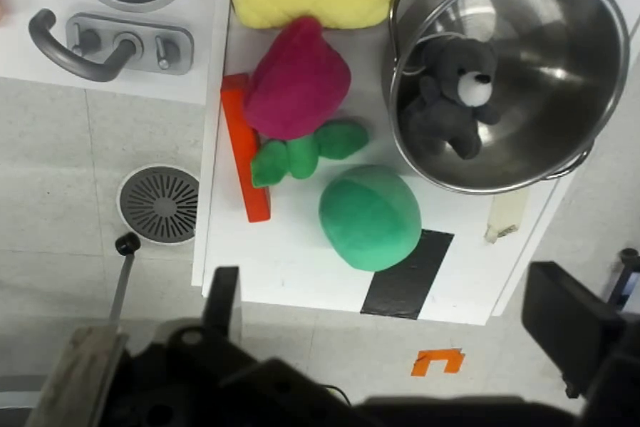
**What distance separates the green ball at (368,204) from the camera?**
0.318 metres.

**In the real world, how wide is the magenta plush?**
0.049 metres.

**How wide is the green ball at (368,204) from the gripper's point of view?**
0.058 metres.

